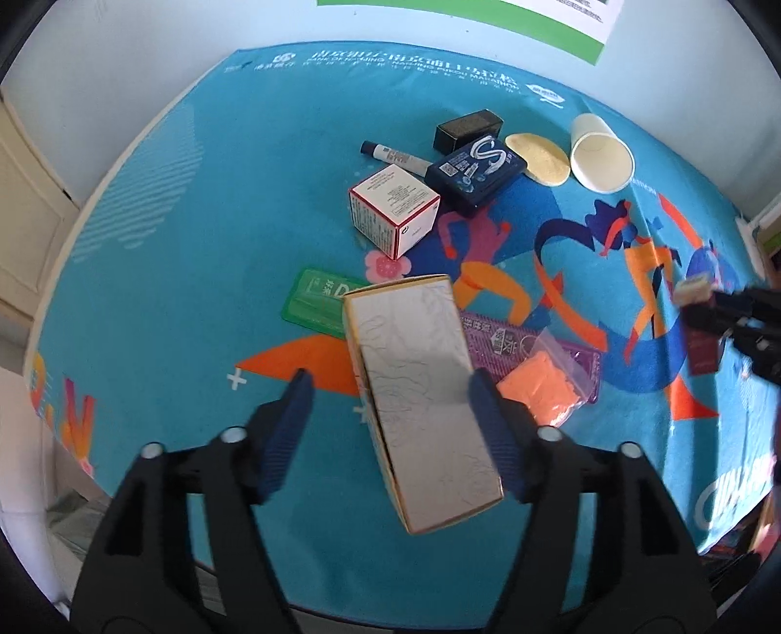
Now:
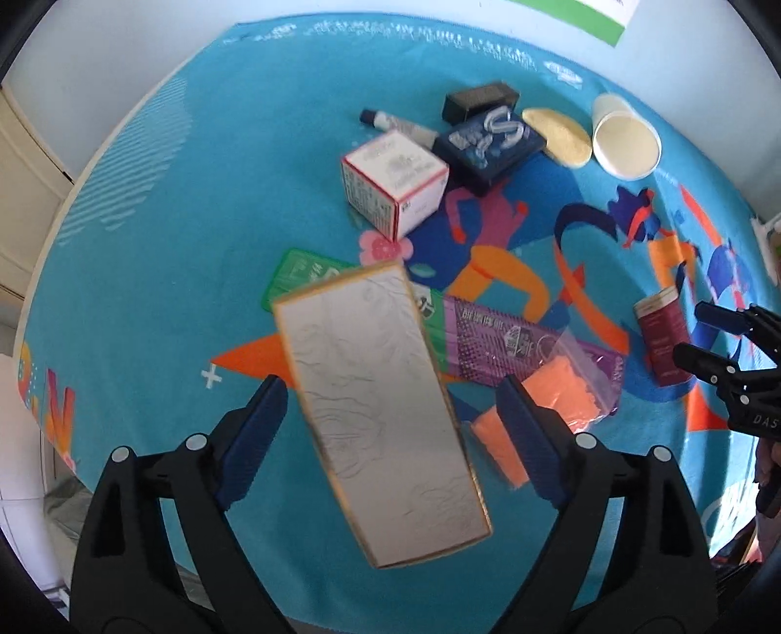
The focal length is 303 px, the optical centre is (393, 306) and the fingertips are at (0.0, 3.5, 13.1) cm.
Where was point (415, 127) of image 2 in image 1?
[410, 157]
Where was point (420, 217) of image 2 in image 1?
[416, 239]
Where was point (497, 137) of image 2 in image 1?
[482, 164]
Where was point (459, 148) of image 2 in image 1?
[448, 175]
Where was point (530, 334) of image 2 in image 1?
[513, 335]
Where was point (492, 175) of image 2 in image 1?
[478, 199]
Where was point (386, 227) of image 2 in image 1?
[388, 248]
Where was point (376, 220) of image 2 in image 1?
[380, 242]
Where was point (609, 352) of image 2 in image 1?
[587, 349]
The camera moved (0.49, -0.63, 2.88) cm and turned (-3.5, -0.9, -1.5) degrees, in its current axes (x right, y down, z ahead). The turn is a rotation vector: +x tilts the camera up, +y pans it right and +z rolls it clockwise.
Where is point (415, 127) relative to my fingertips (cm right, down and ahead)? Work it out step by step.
Match in image 1: (410, 157)
Lens distortion: too large to triangulate
Depth ~ 20.0 cm
Right of the camera ~ 1.7 cm
Down from the camera ~ -13.6 cm
Offset = (right, down, depth) - fingertips = (1.7, -13.6, 20.0) - (0.0, 3.5, 13.1) = (1.7, -17.1, 6.9) cm
Between the fingers? no
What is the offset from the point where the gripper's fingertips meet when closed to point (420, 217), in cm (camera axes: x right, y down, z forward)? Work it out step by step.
Match in image 1: (416, 239)
Lens distortion: small
Corrected for the turn = (416, 239) rotated by (3.5, 0.9, 1.5) degrees = (423, 220)
Disparity in x = 423 - 420 = 3 px, too small to triangulate
Depth ~ 17.3 cm
Right of the camera ~ 1.6 cm
Down from the camera ~ -5.3 cm
Offset = (right, down, depth) - fingertips = (1.6, -5.3, 17.3) - (0.0, 3.5, 13.1) = (1.6, -8.8, 4.2) cm
Between the fingers? no
